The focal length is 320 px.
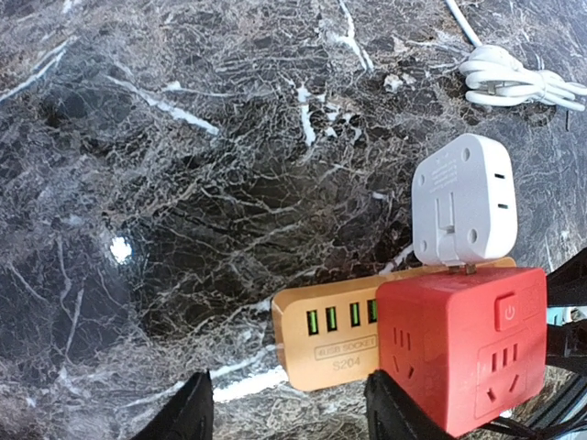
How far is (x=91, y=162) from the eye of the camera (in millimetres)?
159

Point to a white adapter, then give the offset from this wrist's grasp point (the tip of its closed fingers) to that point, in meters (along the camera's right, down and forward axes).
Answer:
[463,196], offset (0.075, -0.065, 0.029)

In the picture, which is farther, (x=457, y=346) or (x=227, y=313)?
(x=227, y=313)

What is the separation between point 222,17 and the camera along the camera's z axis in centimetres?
17.8

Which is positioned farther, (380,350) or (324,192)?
(324,192)

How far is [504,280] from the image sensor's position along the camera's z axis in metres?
0.096

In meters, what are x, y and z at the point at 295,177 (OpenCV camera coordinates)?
(0.006, -0.025, 0.179)

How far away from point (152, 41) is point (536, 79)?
293 millimetres

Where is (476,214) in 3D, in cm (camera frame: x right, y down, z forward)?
(7.8, -0.3, 11.3)

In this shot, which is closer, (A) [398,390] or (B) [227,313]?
(A) [398,390]

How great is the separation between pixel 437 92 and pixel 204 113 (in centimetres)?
16.5

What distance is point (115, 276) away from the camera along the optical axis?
0.519ft

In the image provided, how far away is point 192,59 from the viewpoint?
0.566 feet

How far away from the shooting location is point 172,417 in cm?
6.3

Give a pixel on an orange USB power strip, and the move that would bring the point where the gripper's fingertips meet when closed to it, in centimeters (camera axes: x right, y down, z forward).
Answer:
(330, 335), offset (1.9, 0.1, 5.2)

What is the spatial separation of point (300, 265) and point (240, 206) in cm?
4.7

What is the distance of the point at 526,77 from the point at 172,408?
28.5 centimetres

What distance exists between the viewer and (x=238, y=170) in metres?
0.174

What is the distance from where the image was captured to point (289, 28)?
185mm
